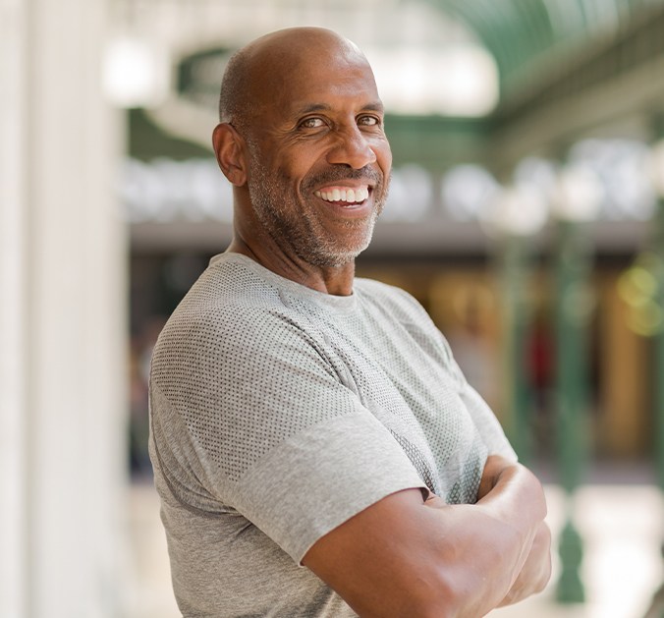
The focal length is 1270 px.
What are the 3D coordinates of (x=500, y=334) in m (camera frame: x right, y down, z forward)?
(2.83, 0.43, 21.31)

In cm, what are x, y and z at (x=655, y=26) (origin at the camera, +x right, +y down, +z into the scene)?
(207, -181, 813)

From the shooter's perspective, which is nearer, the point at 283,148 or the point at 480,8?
the point at 283,148

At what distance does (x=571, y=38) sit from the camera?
9.96 metres

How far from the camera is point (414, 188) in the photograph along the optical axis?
17.5m

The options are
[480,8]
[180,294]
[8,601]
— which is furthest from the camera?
[180,294]

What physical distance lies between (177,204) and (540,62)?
7.59 m

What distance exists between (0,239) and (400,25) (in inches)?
447

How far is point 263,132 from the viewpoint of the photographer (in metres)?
1.70

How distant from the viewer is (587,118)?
9852 millimetres

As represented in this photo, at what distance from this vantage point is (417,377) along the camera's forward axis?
1.84 m

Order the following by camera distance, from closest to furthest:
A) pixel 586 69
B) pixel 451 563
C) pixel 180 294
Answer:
pixel 451 563, pixel 586 69, pixel 180 294

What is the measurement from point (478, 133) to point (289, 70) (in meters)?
12.0

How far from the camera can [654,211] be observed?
8.70 m

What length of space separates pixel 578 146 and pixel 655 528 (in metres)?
4.81

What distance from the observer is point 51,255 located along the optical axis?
5.29 metres

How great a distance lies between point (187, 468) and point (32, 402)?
3.21 metres

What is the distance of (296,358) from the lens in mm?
1590

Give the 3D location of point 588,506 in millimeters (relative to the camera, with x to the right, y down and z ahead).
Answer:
(3039, 2336, 15023)

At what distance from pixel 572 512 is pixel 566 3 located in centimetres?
415

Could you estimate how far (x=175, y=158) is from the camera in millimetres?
13141

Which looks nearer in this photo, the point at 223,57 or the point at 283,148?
the point at 283,148

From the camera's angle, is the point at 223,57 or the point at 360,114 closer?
the point at 360,114
